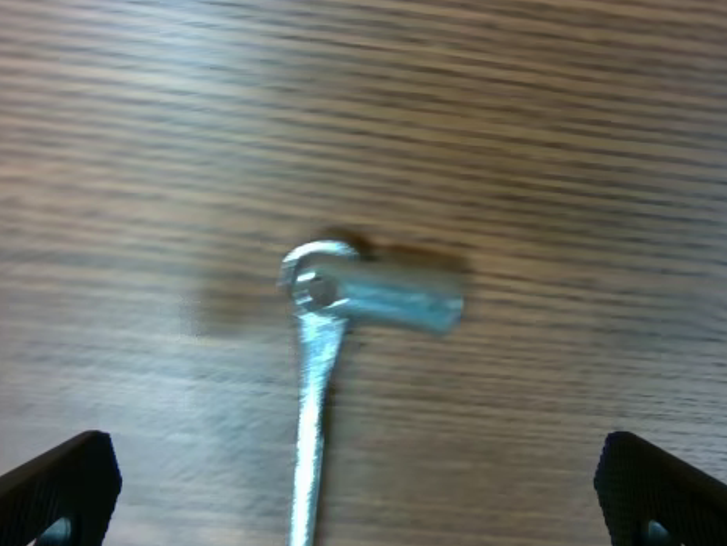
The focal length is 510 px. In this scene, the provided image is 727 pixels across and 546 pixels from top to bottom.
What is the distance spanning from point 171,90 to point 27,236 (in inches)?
1.91

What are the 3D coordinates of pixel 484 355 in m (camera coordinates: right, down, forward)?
(0.029, 0.019, 0.120)

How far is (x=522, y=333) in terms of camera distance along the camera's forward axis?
11.8 cm

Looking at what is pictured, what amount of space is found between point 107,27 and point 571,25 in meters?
0.091

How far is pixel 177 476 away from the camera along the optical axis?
135 mm

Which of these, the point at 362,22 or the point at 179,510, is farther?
the point at 179,510

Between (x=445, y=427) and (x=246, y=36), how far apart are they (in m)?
0.099

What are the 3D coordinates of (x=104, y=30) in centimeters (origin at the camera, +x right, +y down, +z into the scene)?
(-5.2, -4.8, 10.0)

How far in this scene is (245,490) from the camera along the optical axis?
5.33 inches

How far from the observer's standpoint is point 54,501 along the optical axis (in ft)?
0.249

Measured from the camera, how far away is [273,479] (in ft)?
0.438

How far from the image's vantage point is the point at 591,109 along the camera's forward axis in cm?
10.2

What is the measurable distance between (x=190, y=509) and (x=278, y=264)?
0.249 feet

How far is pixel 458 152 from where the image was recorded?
105 mm

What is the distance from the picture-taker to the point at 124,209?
0.112m

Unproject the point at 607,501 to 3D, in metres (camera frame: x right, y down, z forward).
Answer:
(0.045, 0.042, 0.093)

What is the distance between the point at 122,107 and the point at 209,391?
68 millimetres

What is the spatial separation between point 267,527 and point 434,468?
50 mm

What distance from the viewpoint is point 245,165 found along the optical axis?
0.108m

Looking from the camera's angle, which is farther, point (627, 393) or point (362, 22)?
point (627, 393)
